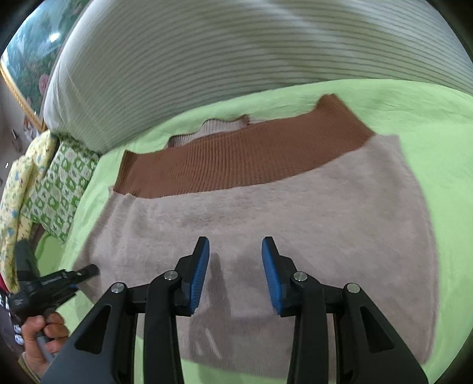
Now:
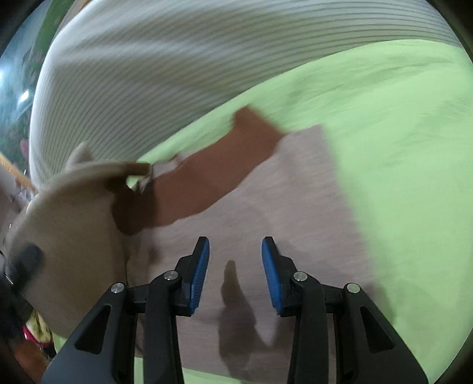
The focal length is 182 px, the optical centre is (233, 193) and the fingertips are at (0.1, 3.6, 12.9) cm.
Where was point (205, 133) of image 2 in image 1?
[281, 106]
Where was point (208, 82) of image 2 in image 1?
[299, 57]
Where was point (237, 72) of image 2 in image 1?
[328, 60]
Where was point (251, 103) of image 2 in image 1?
[336, 93]
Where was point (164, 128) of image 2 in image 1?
[233, 86]
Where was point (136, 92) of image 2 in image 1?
[217, 38]
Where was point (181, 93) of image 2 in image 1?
[268, 57]
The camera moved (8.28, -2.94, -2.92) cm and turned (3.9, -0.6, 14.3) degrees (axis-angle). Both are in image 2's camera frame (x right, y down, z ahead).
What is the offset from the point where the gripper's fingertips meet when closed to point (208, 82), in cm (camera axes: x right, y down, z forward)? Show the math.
Match in image 1: (299, 57)
Lens distortion: too large to triangulate
Depth ≈ 23.1 cm
Right of the camera ≈ -3.7 cm
Down from the camera ≈ -16.5 cm
Offset = (right, down, depth) - fingertips = (-3.7, -16.5, 23.1) - (0.1, 3.6, 12.9) = (-3.8, -20.1, 10.2) cm
Would closing now pinch that exact spot? no
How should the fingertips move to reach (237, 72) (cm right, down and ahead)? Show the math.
Match in image 1: (328, 60)
Lens distortion: too large to triangulate
Depth ≈ 22.2 cm
Right of the camera ≈ 0.5 cm
Down from the camera ≈ -17.6 cm
Offset = (right, down, depth) - fingertips = (0.5, -17.6, 22.2) - (0.1, 3.6, 12.9) = (0.4, -21.2, 9.3) cm
Would closing now pinch that exact spot? no
